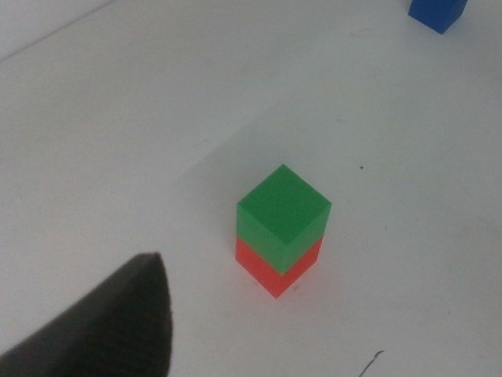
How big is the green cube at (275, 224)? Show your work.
Physical size: about 6.6 cm
Edge pixels: (254, 249), (310, 186)
Apparent size = sqrt((310 - 254)^2 + (249 - 186)^2) = 84 px
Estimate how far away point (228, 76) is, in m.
0.680
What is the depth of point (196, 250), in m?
0.530
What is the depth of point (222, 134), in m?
0.628
